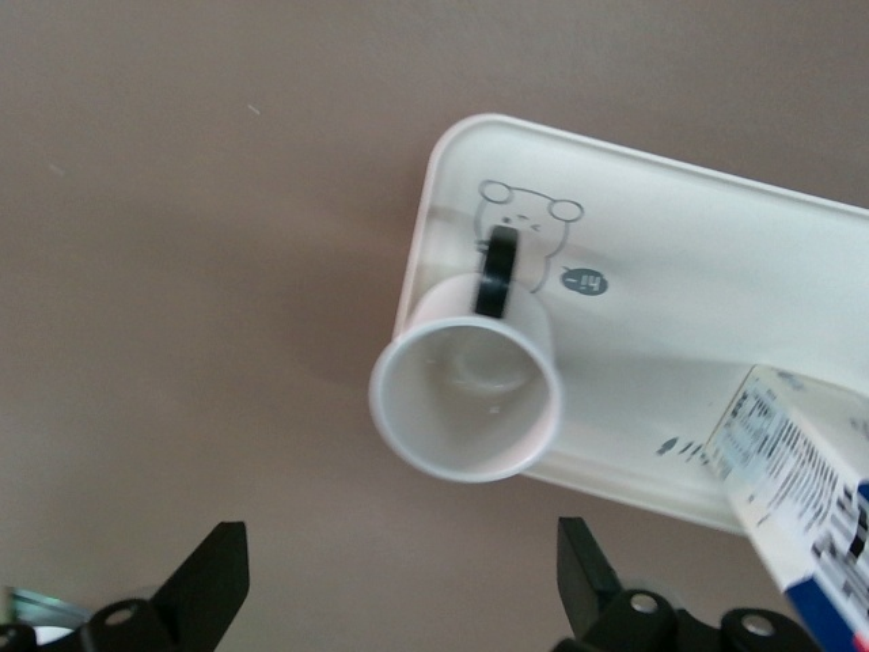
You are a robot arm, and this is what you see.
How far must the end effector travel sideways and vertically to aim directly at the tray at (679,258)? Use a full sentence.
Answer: Along its own axes, the gripper should go toward the tray at (679,258) by 5.8 in right and 3.6 in up.
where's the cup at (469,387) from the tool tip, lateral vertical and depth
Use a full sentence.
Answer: In gripper coordinates, the offset from the fingertips to the cup at (469,387) is 1.2 in right, 0.3 in up and 7.4 in forward.
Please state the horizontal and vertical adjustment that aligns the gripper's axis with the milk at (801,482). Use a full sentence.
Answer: It's 7.5 in right and 0.8 in down in the gripper's frame.
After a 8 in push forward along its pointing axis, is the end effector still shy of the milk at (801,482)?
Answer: No.
